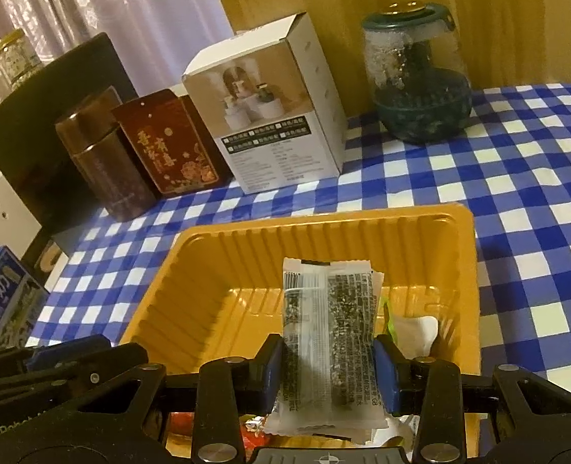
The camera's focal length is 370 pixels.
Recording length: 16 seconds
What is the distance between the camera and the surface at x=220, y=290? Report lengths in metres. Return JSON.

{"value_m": 0.381}

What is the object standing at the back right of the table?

It is a clear container with a dark green lid.

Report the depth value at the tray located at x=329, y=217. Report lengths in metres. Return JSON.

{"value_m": 0.307}

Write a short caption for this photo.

Robot gripper holding a packet over a bin

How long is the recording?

16 seconds

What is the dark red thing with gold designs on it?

It looks like a decorated card or packet with gold writing and flowers.

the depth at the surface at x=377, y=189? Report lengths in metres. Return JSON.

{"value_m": 0.411}

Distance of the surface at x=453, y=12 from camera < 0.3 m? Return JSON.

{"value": false}

